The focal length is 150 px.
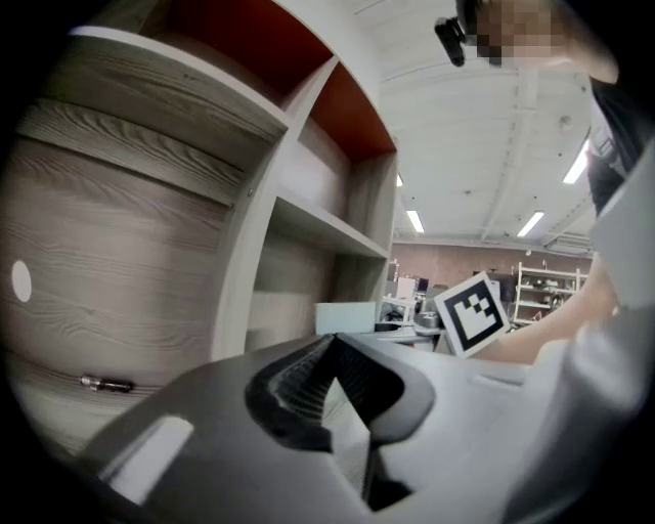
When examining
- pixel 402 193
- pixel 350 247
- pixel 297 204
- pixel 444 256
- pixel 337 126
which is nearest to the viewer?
pixel 297 204

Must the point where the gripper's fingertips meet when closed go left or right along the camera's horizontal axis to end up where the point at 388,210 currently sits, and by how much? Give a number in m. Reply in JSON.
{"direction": "right", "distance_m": 0.117}

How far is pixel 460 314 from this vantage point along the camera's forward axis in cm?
11.1

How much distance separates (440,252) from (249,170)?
504.9 centimetres

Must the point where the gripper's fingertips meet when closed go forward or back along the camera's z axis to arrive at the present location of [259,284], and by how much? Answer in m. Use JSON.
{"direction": "forward", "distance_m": 0.126}

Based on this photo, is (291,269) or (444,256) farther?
(444,256)

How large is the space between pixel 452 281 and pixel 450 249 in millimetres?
941

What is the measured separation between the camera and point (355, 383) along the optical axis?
0.247ft

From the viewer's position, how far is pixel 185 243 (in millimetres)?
149

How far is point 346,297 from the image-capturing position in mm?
337

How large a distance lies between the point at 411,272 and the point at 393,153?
15.293 feet

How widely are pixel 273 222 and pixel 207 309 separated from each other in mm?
144

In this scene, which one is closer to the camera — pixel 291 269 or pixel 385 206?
pixel 291 269

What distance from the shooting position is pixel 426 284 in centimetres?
383.6

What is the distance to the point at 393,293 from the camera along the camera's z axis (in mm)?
2214

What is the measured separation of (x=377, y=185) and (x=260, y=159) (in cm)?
28.5

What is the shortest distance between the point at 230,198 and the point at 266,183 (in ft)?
0.395

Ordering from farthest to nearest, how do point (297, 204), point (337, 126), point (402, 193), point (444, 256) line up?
point (444, 256), point (402, 193), point (337, 126), point (297, 204)

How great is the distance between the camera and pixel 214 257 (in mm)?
177

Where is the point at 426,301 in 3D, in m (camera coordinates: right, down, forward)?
(0.122, 0.051, 0.174)

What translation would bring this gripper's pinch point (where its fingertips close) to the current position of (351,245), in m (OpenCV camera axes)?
(0.025, -0.079, 0.127)

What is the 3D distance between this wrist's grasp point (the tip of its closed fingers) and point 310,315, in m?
0.232

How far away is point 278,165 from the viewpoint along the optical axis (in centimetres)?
10.6

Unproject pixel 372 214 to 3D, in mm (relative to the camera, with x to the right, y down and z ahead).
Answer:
(95, -106, 334)

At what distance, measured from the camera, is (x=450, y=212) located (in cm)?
296.7

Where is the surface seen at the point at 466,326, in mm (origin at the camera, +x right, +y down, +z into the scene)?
(121, 58, 105)

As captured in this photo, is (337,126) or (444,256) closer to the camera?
(337,126)
